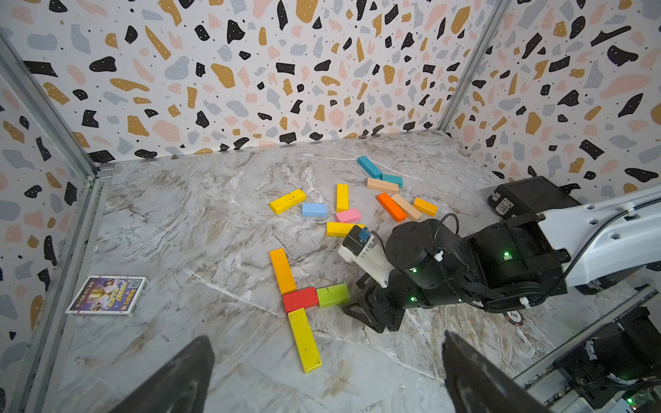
Relative to my fingertips, how far to the side is the yellow bar located at column 279, row 258, in centimetres? A rough figure will do. Tell me briefly.
Answer:
Should be 9 cm to the left.
Relative to my fingertips, how far to the side is the short red block located at column 304, row 298, in centimetres? A rough figure will do. Tell me briefly.
Answer:
Should be 4 cm to the left.
Relative to my fingertips, how far to the side is the short yellow block located at column 336, row 228, in centimetres? A rough figure will do. Tell me briefly.
Answer:
Should be 2 cm to the right.
How far apart are the jaw tips and the green block located at column 334, row 294, in centimetres? A rough figure will do. Tell me briefly.
Answer:
34 cm from the fingertips.
Along the approach axis, how far is the short yellow block located at column 336, row 228 ahead of the jaws, in centimetres? A rough figure will do. Tell me briefly.
Answer:
Around 39 cm to go.
